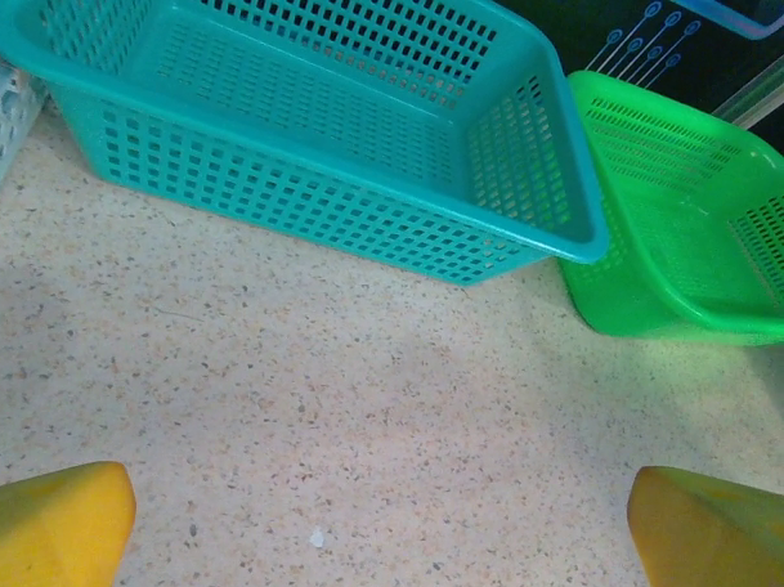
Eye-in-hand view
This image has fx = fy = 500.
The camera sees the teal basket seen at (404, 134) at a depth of 0.453m.
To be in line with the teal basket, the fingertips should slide 0.021m right.
